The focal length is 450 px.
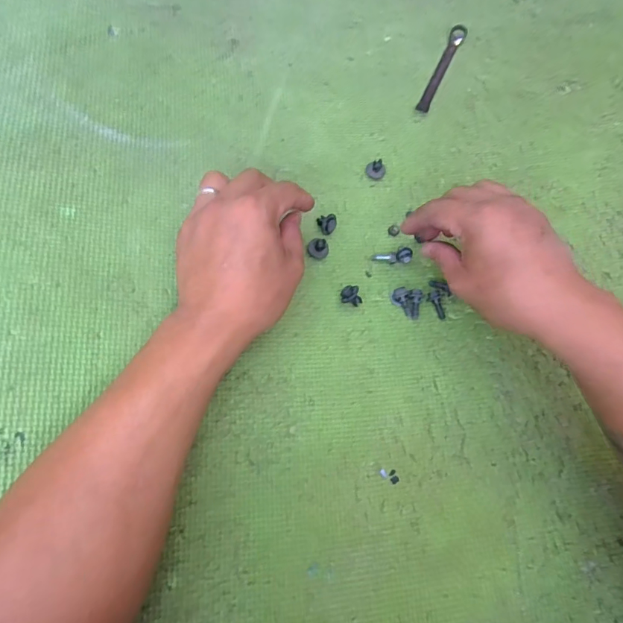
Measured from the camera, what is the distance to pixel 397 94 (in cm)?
49.9

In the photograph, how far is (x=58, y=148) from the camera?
14.27 inches

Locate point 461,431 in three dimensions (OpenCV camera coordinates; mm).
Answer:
(127, 101, 378)

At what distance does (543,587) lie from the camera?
0.343 metres

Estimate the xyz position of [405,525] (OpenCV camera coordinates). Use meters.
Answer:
(0.074, 0.166, 0.349)

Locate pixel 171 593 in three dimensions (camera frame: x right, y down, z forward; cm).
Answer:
(-9.5, 19.1, 30.3)

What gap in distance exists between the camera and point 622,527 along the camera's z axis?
1.174 feet

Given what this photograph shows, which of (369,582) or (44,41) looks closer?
(369,582)

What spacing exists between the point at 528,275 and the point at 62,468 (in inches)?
12.27

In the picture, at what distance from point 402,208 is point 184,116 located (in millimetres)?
227

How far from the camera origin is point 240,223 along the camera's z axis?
0.993 ft

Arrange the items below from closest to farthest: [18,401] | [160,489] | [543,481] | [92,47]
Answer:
1. [160,489]
2. [18,401]
3. [543,481]
4. [92,47]

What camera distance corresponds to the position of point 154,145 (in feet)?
1.313

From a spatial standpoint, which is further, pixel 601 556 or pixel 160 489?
pixel 601 556

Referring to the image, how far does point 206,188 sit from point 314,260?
4.61 inches

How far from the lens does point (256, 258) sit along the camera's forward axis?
307 mm

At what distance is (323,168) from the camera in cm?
44.9

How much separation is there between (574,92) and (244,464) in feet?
1.763

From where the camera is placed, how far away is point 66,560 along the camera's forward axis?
0.724 ft

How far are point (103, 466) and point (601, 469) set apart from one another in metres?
0.378

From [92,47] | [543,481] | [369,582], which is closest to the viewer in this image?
[369,582]

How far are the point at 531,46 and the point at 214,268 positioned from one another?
0.503 metres

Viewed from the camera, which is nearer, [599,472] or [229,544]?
[229,544]
